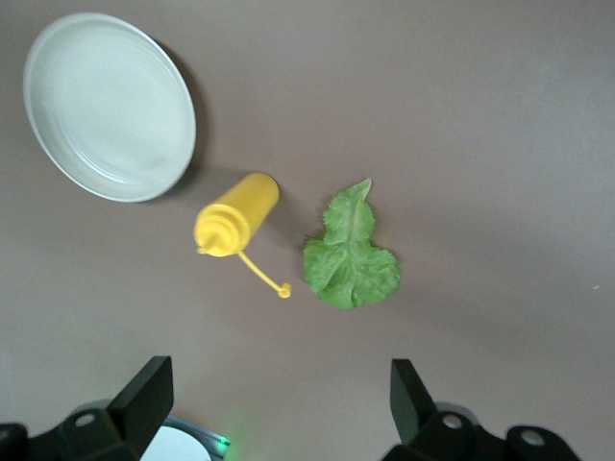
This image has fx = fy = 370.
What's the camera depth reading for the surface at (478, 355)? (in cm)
~49.6 cm

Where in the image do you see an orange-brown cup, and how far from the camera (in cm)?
Can't see any orange-brown cup

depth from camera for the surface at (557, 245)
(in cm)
~42.7 cm

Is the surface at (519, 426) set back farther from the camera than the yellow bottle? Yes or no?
No

